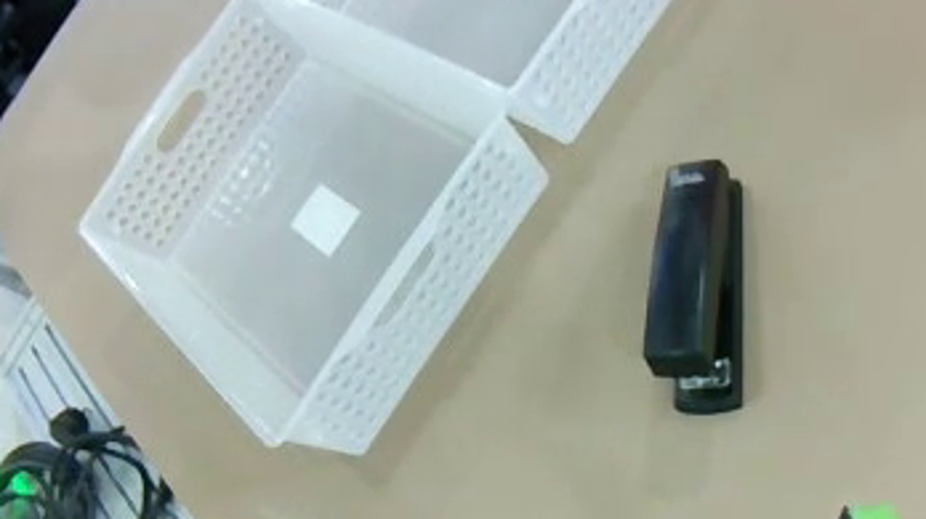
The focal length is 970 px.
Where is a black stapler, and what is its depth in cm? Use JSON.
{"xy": [695, 323], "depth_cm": 41.1}
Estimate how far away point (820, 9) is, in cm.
50.9
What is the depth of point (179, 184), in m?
0.670
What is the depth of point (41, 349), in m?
0.965
